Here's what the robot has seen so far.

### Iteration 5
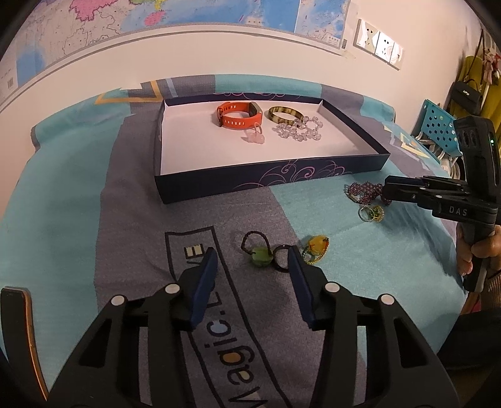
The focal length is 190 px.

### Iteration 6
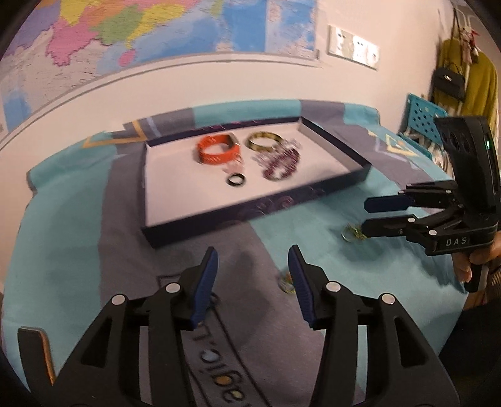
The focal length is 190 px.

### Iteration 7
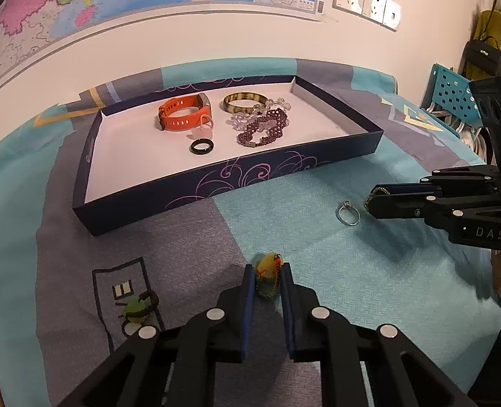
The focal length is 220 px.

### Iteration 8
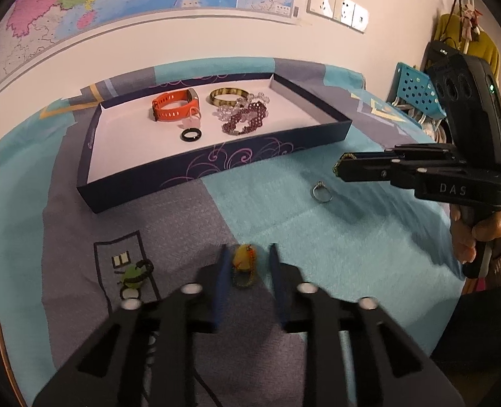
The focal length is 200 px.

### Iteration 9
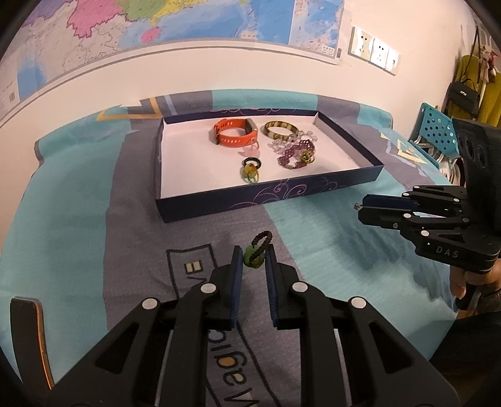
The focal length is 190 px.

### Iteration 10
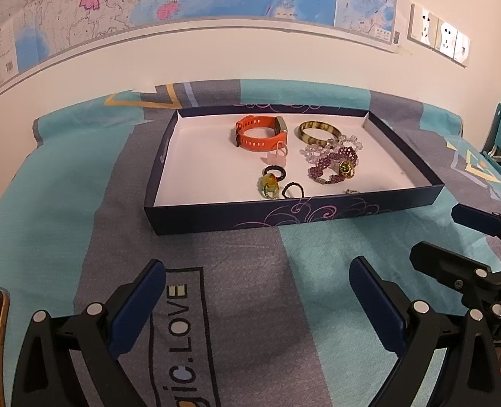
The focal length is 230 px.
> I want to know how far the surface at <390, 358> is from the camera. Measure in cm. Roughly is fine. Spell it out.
ten centimetres
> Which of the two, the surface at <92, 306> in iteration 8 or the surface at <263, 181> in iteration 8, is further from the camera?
the surface at <263, 181> in iteration 8
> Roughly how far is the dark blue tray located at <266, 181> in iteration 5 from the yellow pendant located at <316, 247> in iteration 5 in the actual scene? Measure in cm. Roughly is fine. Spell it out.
eight centimetres
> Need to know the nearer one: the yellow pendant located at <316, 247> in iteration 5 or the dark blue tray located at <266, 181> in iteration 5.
the yellow pendant
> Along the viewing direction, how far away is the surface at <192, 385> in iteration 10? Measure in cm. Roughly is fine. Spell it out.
ten centimetres
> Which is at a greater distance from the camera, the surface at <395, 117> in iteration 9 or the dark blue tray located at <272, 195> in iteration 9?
the surface at <395, 117> in iteration 9
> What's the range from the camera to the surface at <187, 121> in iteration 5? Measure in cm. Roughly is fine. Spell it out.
twenty-five centimetres
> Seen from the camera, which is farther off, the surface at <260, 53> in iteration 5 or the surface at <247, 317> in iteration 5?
the surface at <260, 53> in iteration 5
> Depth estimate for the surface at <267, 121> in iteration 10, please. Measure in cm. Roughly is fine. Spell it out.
twenty-nine centimetres
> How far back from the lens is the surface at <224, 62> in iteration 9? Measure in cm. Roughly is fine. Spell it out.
thirty centimetres
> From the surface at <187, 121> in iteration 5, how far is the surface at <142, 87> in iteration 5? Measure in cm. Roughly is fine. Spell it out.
fourteen centimetres
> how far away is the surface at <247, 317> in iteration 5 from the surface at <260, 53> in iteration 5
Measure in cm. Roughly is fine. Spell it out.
forty-two centimetres
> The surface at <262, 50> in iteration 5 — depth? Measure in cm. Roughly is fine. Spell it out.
thirty centimetres
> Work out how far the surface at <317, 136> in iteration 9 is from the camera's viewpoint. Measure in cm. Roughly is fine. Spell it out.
thirty-two centimetres
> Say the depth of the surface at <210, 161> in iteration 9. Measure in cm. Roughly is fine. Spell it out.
twenty-four centimetres
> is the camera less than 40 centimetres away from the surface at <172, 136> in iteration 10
yes
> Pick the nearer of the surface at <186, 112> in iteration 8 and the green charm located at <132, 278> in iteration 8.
the green charm located at <132, 278> in iteration 8
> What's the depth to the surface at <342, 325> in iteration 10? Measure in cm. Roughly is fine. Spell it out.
thirteen centimetres
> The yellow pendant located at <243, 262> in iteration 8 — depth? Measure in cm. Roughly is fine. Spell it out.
twelve centimetres
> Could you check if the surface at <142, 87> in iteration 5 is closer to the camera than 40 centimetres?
yes
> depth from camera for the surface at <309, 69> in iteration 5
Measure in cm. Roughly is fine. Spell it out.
thirty-six centimetres
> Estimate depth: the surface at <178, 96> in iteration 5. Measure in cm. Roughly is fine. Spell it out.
thirty centimetres
